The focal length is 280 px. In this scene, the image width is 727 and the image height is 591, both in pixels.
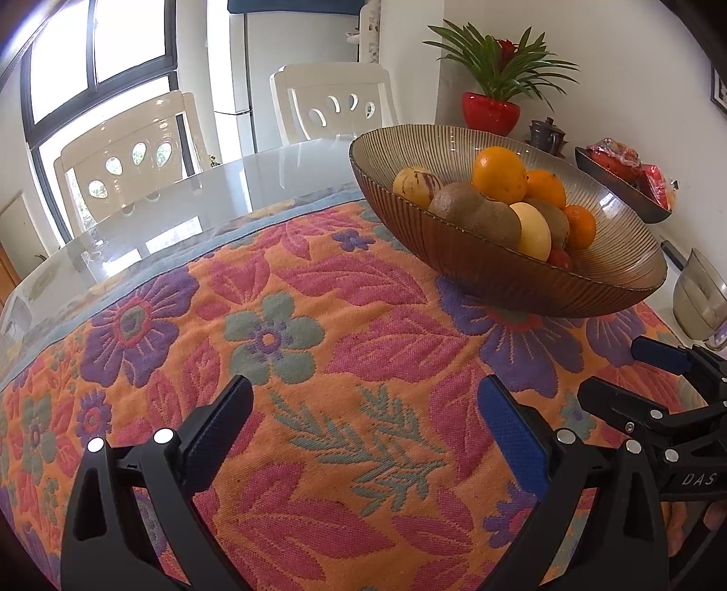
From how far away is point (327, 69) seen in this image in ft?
1.65

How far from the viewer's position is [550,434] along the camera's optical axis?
65 millimetres

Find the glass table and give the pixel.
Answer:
(181,218)

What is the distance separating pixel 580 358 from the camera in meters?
0.14

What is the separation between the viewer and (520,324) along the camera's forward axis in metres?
0.16

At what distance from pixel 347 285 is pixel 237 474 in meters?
0.13

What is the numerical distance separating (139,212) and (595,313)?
0.51m

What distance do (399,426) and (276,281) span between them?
0.394 ft

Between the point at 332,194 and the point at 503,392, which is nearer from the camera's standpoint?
the point at 503,392

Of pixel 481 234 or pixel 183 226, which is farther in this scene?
pixel 183 226

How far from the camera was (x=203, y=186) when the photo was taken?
338 millimetres

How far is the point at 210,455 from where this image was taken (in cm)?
6.9

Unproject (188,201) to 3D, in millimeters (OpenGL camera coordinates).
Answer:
(-234, 132, -306)

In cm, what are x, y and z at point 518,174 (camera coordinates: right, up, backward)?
(12.6, 10.2, -18.8)

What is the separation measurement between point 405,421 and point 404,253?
0.12 meters

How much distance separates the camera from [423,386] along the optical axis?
136 mm

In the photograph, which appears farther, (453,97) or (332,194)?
(453,97)

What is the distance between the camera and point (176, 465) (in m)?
0.06
